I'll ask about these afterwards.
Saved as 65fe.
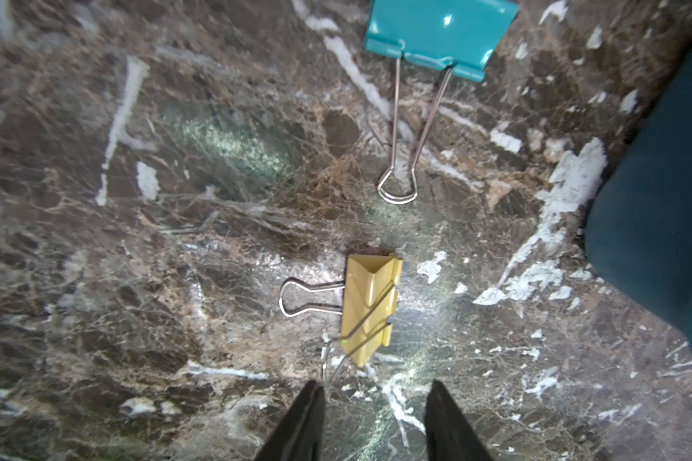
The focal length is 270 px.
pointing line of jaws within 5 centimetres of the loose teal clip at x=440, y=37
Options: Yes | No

No

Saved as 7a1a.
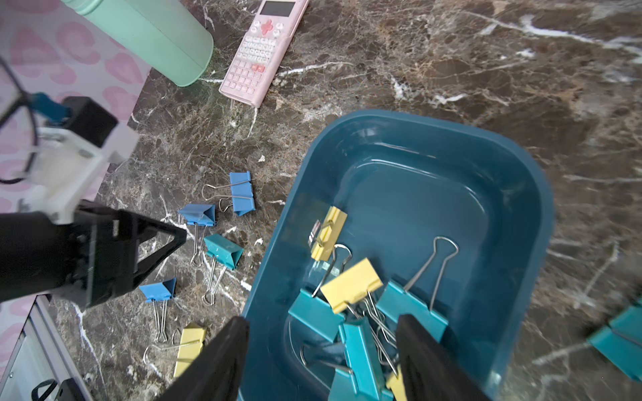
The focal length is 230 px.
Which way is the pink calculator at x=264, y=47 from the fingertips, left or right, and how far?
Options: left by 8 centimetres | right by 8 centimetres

left by 8 centimetres

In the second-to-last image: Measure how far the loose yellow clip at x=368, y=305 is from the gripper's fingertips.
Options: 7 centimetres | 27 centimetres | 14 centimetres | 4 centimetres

4 centimetres

